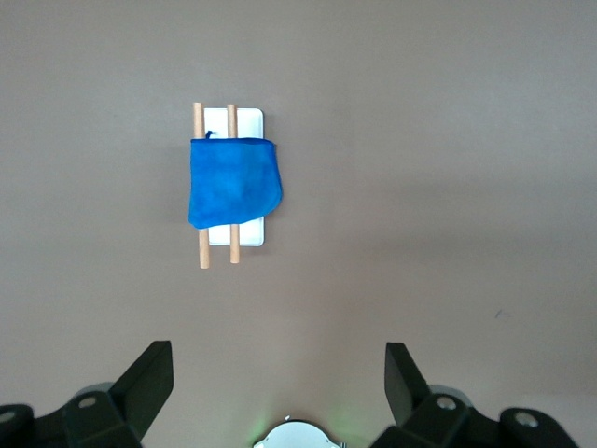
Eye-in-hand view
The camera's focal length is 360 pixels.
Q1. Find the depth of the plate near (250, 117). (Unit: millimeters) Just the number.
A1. 615

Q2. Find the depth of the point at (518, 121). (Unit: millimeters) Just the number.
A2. 608

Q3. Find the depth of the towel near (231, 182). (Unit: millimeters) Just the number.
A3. 539

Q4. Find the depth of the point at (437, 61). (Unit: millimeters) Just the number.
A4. 593

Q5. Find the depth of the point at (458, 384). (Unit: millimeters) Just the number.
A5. 716

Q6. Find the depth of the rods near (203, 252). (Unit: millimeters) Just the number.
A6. 549

